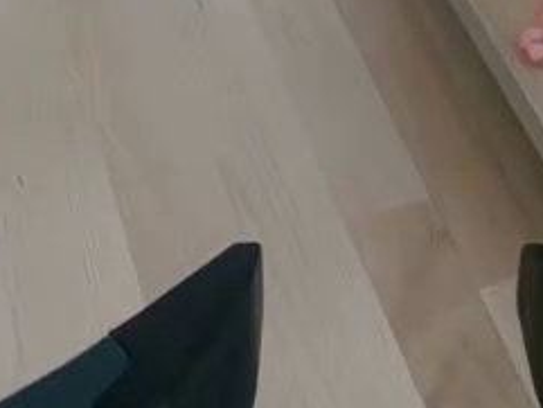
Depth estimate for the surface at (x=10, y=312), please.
Roughly 27.5 cm from the viewpoint.
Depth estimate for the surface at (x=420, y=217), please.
Roughly 33.7 cm from the viewpoint.
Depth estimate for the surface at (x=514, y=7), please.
Roughly 35.8 cm from the viewpoint.
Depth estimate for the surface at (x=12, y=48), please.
Roughly 33.1 cm from the viewpoint.
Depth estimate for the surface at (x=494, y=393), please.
Roughly 30.3 cm from the viewpoint.
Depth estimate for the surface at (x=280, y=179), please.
Roughly 33.0 cm from the viewpoint.
